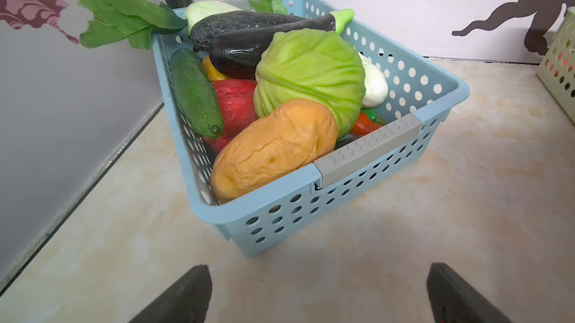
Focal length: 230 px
**Question:** Test item: indicate whether the beige perforated basket at pixel (571, 72) is located left or right of the gripper.
**Answer:** right

**Question:** So is the blue basket at pixel (279, 214) left of the fingers, or right of them?
**Answer:** left

**Question:** Along the approach vector, what's the offset from the TCP to the blue basket at pixel (279, 214) (centimeters)?
**Answer:** 5.7

**Question:** fingertips—the green plastic cabbage at pixel (309, 66) distance (centimeters)?
**Answer:** 13.5

**Question:** Forward gap along the approach axis between gripper tips and the beige perforated basket at pixel (571, 72) (centimeters)?
**Answer:** 23.2

**Question:** Gripper-frame vertical error to the beige perforated basket at pixel (571, 72) (centimeters)? Positive means down.
**Answer:** -3.5

